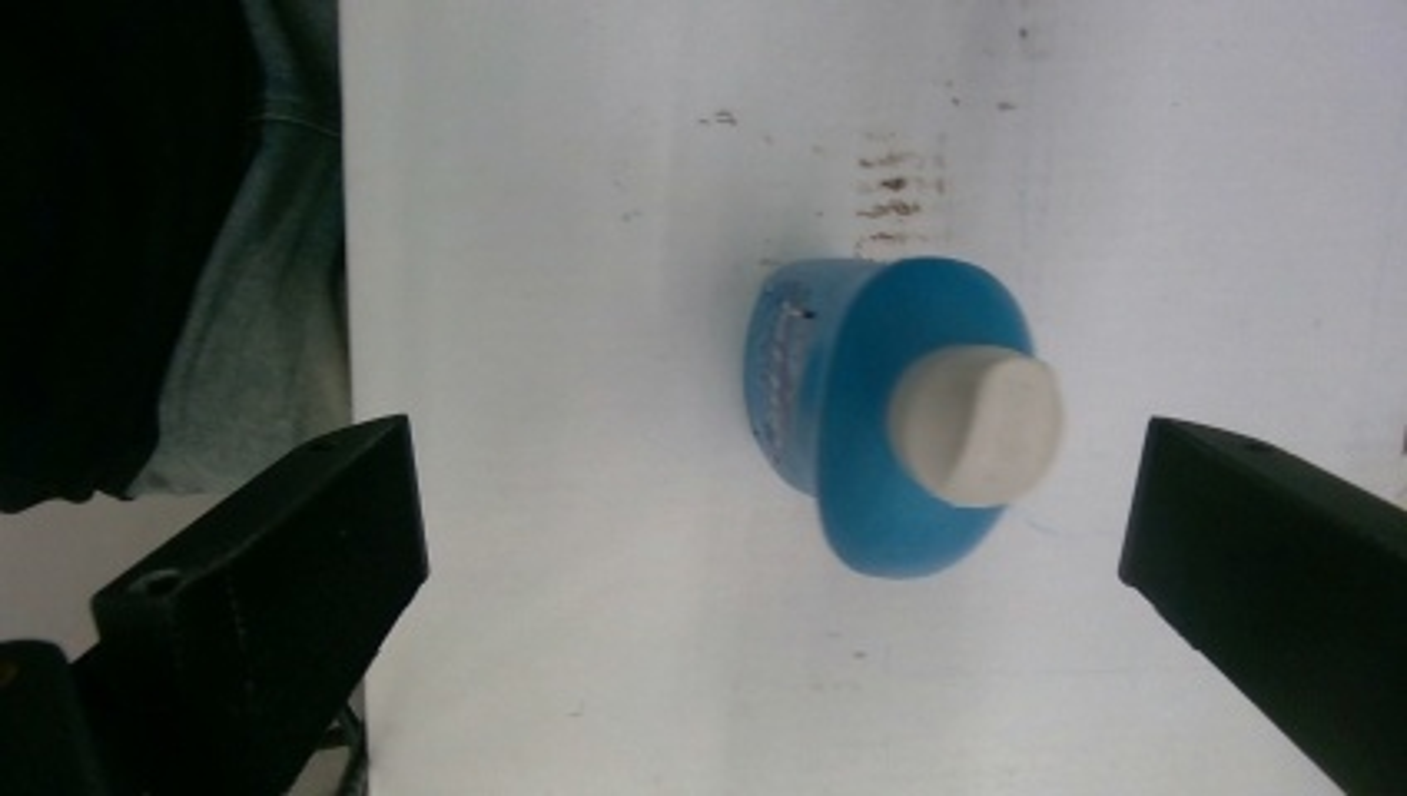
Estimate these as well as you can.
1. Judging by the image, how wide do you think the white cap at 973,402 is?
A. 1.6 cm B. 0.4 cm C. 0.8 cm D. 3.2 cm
D
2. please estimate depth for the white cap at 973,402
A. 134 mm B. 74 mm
A
